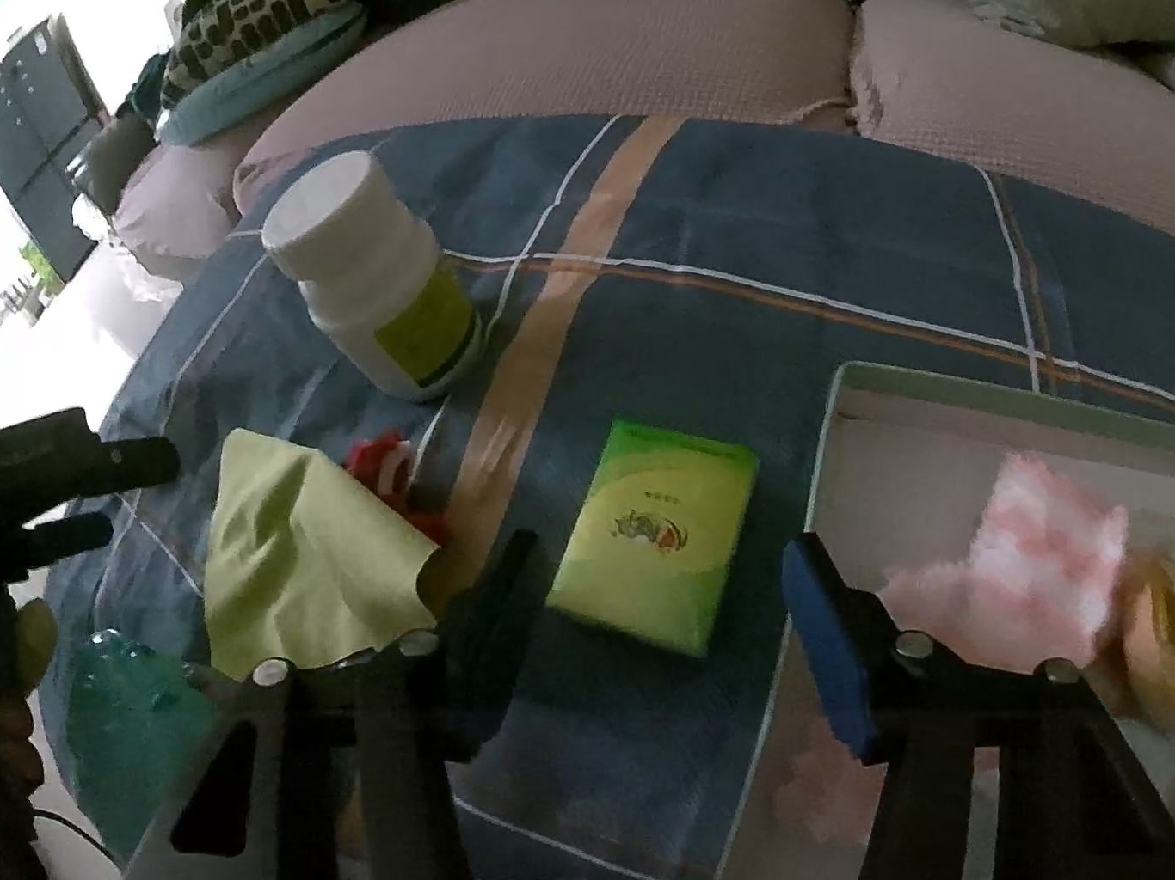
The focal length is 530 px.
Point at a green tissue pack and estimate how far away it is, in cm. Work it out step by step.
Location: (652, 545)
Opposite edges: (579, 511), (734, 557)
Apparent size = √((734 − 579)² + (557 − 511)²) = 162 px
Physical size ≈ 4.7 cm
Distance = focal length × physical size / apparent size = 530 × 4.7 / 162 = 15.4 cm
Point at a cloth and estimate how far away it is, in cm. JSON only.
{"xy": [299, 553], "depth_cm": 17.6}
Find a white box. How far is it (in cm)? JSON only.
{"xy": [1073, 416], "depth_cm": 14.9}
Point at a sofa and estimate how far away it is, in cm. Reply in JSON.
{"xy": [652, 21], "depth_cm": 43.3}
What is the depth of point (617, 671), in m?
0.15
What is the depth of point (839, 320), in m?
0.20
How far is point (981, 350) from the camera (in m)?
0.19
